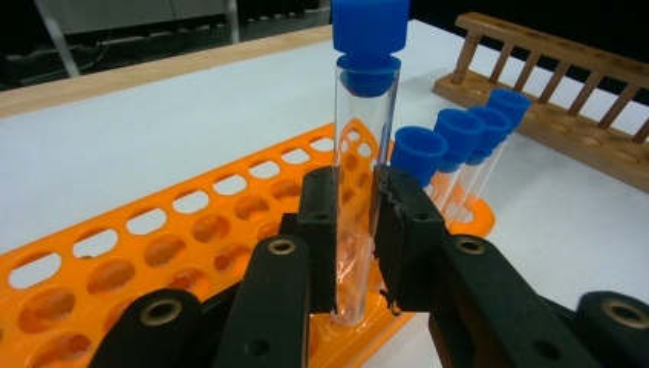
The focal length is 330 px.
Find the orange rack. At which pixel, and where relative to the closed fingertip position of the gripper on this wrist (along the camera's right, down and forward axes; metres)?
(190, 230), offset (-0.074, 0.014, 0.045)

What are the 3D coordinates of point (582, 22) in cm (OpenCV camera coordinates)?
(57.8, -36.4, 74.0)

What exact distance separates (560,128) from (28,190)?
460 millimetres

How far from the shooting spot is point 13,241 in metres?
0.20

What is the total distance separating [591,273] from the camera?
221 mm

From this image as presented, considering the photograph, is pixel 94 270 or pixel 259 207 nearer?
pixel 94 270

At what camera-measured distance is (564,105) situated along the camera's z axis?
39.5 centimetres

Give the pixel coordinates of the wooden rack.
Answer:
(553, 100)

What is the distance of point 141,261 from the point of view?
14.4 cm

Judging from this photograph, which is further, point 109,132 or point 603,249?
point 109,132

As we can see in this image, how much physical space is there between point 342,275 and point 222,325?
39mm

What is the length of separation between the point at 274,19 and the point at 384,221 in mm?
2550

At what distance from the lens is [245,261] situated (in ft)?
0.50

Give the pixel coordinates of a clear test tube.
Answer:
(365, 115)

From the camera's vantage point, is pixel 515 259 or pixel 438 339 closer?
pixel 438 339

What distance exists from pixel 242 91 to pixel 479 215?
0.27 meters

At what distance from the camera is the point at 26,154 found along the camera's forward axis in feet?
0.84

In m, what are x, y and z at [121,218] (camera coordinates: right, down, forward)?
(-0.098, 0.016, 0.160)

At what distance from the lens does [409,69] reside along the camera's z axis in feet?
1.43

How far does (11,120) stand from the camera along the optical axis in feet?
0.94
